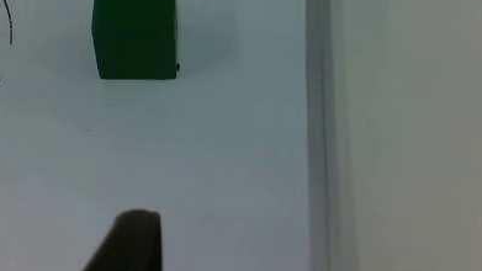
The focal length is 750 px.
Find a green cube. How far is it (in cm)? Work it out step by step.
Pixel: (133, 24)
Edge pixels: (91, 25), (176, 25)
Span in pixels = 176 - 91 = 85 px
Physical span: about 4.9 cm
Depth = focal length * physical span / span in pixels = 750 * 4.9 / 85 = 43.2 cm
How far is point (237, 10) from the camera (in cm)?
50.5
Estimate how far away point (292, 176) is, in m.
0.422
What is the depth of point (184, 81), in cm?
46.7
